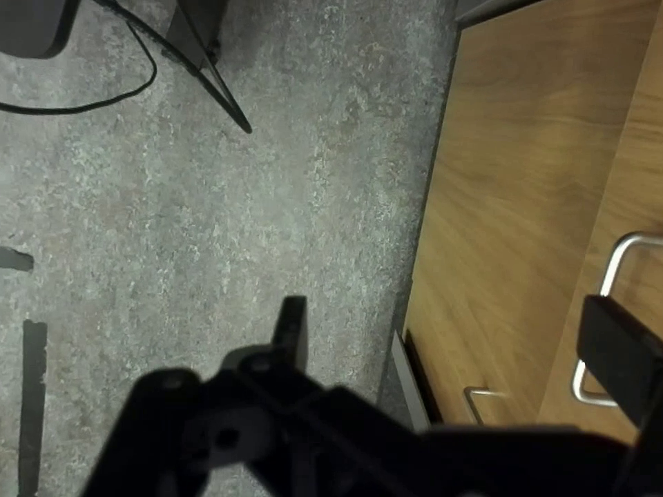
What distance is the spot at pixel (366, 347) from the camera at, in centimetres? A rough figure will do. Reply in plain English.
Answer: The camera is 120 cm from the spot at pixel (366, 347).
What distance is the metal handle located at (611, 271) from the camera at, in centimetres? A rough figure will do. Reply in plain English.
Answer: The camera is 29 cm from the metal handle located at (611, 271).
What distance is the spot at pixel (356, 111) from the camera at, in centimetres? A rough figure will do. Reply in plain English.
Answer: The camera is 102 cm from the spot at pixel (356, 111).
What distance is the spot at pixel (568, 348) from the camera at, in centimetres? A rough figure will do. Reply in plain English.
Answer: The camera is 39 cm from the spot at pixel (568, 348).
